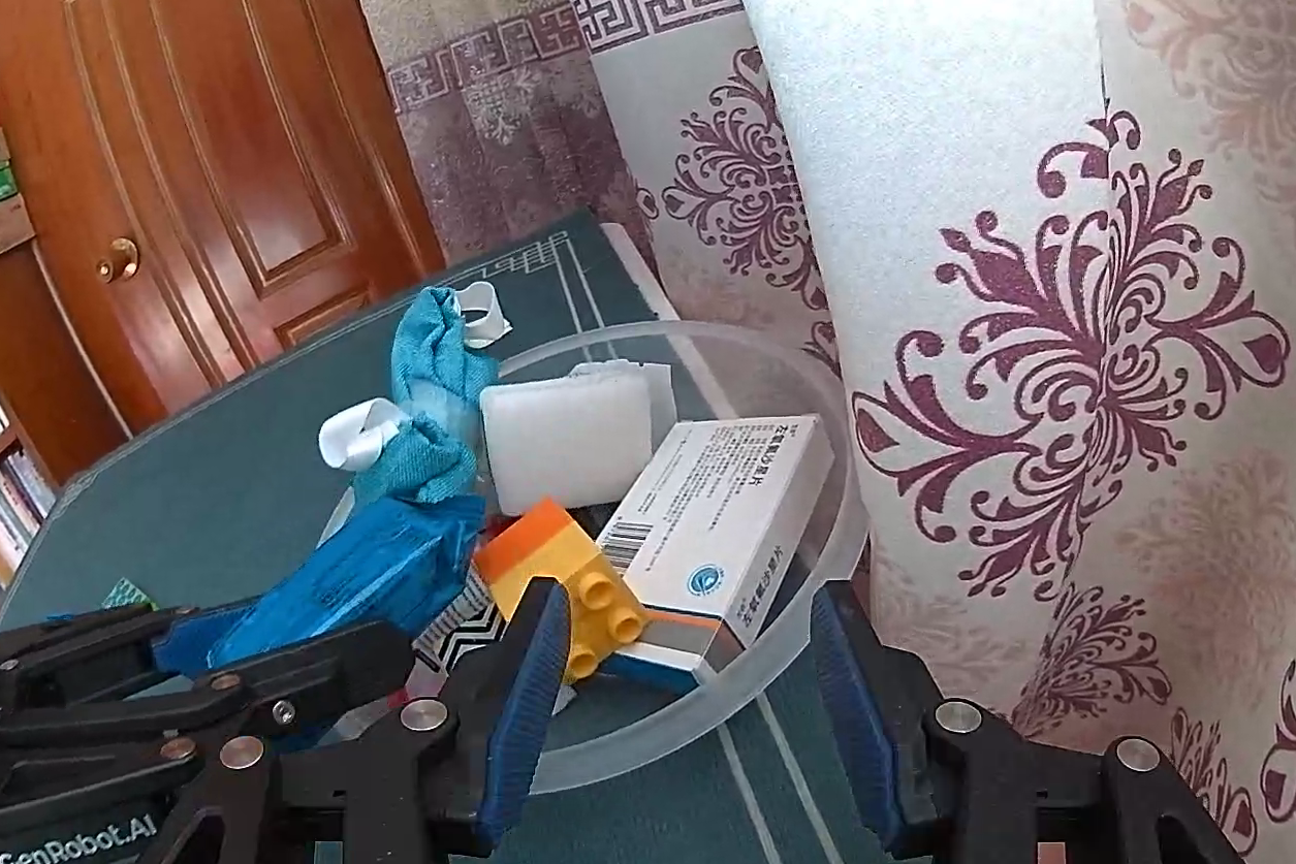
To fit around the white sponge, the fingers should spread 6 cm.
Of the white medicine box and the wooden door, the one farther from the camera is the wooden door.
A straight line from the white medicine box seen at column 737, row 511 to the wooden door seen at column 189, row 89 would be 104 cm long.
